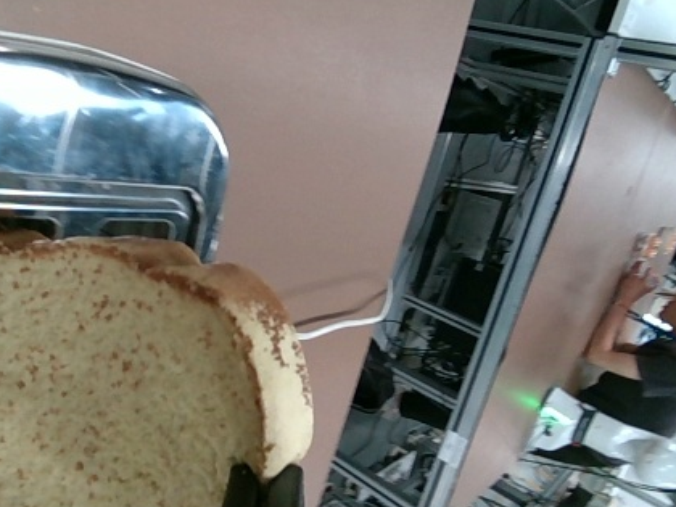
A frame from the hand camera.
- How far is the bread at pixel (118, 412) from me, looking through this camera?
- 6.7 inches
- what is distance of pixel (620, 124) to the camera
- 59.1 inches
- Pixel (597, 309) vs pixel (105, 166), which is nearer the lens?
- Pixel (105, 166)
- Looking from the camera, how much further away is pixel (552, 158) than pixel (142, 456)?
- 44.9 inches
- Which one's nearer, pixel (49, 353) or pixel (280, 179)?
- Pixel (49, 353)
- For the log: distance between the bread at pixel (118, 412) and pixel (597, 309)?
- 84.4 inches
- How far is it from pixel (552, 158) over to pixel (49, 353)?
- 49.8 inches
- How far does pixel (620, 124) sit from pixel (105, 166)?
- 59.5 inches
